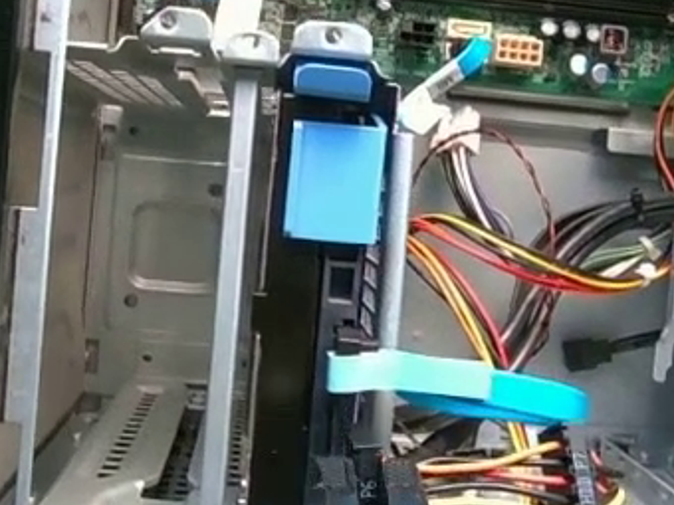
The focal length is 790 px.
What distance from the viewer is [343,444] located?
0.604 feet

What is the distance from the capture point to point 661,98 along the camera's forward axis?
323 mm

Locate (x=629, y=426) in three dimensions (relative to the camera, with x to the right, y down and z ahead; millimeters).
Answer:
(128, 76, 350)

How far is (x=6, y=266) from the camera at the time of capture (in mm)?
157

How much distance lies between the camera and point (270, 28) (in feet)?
0.999

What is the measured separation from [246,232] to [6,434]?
0.065 m

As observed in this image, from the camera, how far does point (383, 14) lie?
30.7cm

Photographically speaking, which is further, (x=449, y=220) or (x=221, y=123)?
(x=221, y=123)

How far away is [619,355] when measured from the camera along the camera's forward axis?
345 millimetres

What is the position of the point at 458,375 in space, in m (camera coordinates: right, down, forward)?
(0.026, 0.026, 0.169)

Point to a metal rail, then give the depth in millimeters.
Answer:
(230, 280), 176 millimeters

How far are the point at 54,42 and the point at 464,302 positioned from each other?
0.542ft

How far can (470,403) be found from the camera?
173mm

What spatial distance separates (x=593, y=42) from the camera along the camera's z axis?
0.314 m

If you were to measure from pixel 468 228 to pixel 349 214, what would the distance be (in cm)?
11.0

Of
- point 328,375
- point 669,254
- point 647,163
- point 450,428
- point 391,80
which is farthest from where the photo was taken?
point 647,163

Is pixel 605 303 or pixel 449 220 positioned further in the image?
pixel 605 303

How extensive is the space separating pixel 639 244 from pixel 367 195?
18.6 cm
